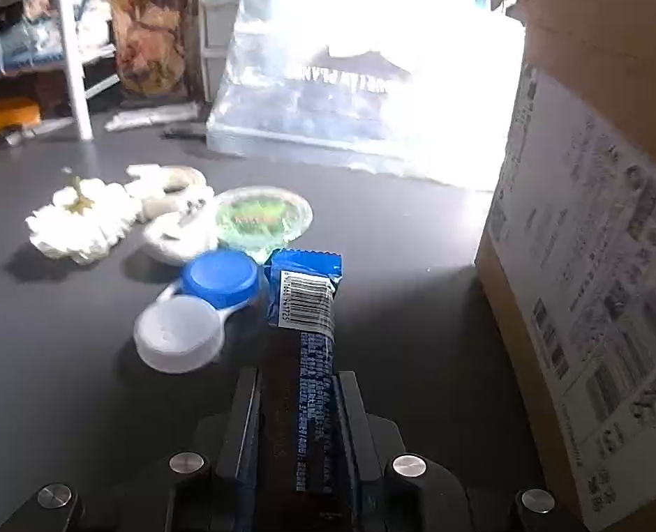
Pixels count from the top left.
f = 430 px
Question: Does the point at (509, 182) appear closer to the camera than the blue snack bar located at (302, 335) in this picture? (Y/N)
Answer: N

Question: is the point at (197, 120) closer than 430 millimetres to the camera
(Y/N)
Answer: Y

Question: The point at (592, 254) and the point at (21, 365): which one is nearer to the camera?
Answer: the point at (592, 254)

